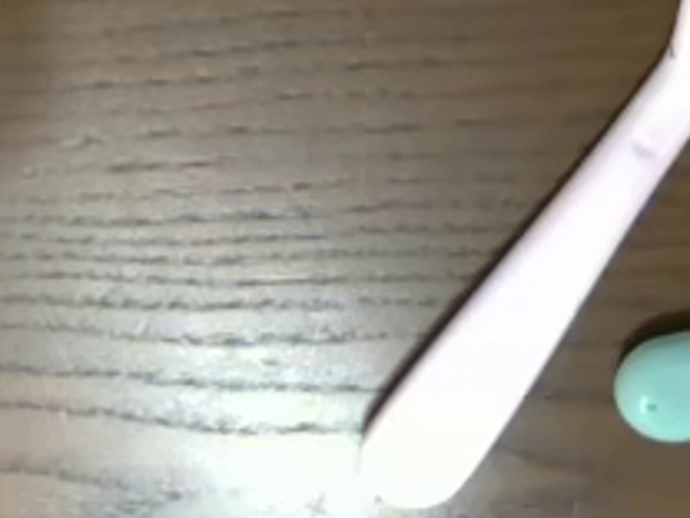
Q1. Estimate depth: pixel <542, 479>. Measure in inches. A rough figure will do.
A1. about 9 inches

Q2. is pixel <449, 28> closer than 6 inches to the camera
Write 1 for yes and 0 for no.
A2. 0

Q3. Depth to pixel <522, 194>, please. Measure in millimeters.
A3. about 202 millimeters

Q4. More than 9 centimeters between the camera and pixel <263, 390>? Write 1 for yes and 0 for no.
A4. 1

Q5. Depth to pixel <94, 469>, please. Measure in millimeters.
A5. about 232 millimeters

